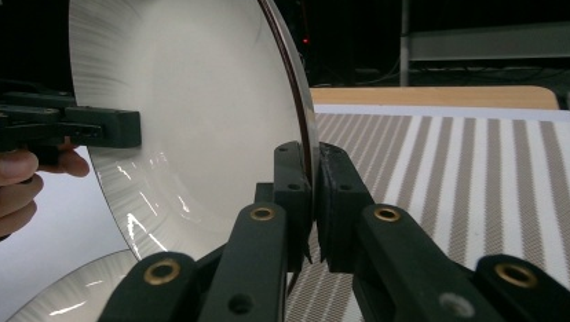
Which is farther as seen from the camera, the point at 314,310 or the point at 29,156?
the point at 314,310

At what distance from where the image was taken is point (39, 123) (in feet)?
0.545

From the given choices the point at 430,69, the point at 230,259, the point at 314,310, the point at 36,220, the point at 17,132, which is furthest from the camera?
the point at 430,69

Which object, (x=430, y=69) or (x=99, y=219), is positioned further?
(x=430, y=69)

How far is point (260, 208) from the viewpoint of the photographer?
73 mm

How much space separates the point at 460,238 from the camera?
0.738 feet

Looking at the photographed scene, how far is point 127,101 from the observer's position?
186mm

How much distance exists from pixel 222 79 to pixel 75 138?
0.106 metres

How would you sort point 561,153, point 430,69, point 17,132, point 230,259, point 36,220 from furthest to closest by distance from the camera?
point 430,69, point 36,220, point 561,153, point 17,132, point 230,259

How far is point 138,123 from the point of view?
0.621ft

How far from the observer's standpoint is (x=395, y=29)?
1.541m

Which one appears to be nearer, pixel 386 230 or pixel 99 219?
pixel 386 230

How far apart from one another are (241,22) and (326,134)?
276 millimetres

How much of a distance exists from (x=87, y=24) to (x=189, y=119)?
0.078m

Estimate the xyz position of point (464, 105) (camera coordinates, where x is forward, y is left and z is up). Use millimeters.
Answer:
(394, -237, 74)

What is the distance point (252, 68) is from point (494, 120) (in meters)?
0.314

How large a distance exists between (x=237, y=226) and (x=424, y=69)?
5.879ft

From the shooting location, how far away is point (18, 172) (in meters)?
0.168

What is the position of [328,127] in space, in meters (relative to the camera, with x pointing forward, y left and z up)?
(0.395, -0.057, 0.044)

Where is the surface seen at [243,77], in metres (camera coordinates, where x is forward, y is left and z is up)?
(0.135, 0.019, 0.038)

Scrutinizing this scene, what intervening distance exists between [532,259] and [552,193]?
72mm

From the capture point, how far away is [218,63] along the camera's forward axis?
5.63 inches

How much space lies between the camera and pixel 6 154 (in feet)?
0.542
